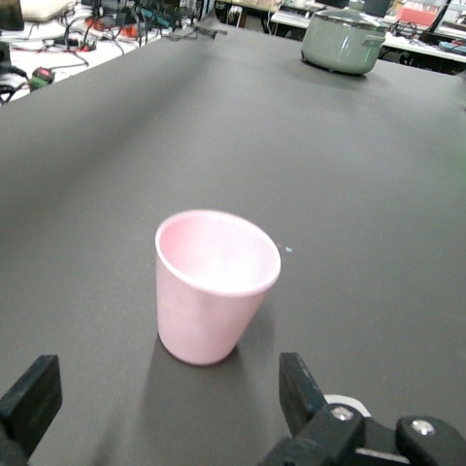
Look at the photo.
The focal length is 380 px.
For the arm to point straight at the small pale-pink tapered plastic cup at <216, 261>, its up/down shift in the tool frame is 3.7 cm up.
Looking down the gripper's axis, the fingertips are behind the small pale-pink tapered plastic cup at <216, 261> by 10.1 cm.
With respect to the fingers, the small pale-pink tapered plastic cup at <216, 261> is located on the right.
